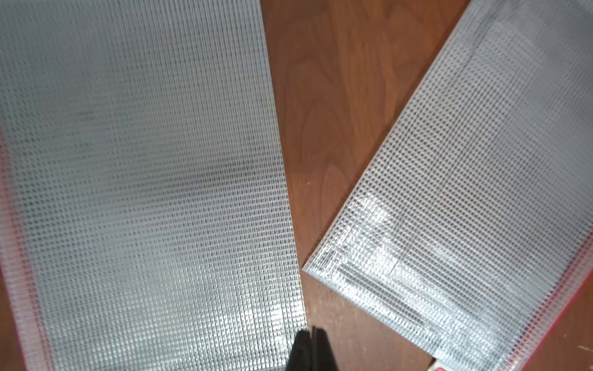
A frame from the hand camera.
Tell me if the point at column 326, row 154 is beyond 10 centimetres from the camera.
Yes.
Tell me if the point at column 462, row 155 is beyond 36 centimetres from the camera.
No.
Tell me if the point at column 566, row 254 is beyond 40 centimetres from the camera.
No.
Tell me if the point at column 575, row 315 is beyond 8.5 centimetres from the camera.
Yes.
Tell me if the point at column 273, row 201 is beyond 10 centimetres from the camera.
Yes.
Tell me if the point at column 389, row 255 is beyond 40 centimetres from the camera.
No.
